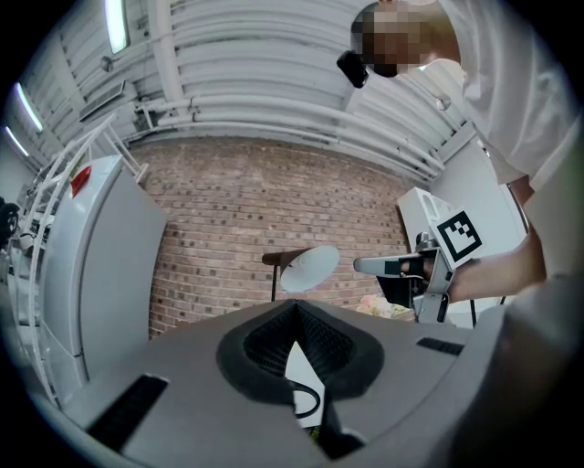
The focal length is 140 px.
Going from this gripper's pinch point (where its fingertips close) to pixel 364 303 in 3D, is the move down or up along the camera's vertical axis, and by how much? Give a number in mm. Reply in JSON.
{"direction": "down", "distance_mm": 191}

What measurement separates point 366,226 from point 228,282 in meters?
1.19

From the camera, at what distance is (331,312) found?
0.09m

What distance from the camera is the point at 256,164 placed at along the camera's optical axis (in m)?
1.17

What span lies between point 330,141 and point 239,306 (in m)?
1.73

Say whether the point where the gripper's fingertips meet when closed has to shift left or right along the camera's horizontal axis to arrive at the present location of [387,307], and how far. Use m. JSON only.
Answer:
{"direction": "right", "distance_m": 0.305}

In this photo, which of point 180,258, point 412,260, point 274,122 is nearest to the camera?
point 412,260

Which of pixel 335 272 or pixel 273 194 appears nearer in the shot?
pixel 335 272

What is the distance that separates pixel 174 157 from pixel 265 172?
98.8cm

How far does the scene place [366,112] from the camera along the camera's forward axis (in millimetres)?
1275

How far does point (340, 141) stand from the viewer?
132.2 cm

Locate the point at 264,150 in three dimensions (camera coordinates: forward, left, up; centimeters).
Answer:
(126.0, 28.7, 80.9)

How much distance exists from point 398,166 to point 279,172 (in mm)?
1803

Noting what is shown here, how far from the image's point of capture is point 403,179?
64.74 inches

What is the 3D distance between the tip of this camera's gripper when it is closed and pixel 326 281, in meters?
0.88

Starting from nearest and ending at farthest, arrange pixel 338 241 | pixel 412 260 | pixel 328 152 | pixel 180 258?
pixel 412 260 < pixel 180 258 < pixel 338 241 < pixel 328 152

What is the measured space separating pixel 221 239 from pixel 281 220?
0.45 meters

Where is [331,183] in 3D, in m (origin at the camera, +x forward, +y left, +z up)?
(1.257, -0.376, 0.454)

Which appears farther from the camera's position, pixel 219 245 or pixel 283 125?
pixel 283 125

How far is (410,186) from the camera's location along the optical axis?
1630 millimetres

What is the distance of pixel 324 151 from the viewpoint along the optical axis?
1444 millimetres

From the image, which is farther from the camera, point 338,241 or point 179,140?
point 179,140

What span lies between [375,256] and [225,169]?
1.50 metres

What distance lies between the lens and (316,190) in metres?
1.18

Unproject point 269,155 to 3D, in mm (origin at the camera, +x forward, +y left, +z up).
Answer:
(1243, 226, 732)

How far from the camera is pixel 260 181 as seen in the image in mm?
1104

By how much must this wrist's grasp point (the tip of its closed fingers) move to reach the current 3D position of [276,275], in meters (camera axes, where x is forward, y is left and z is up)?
(0.322, 0.062, -0.094)
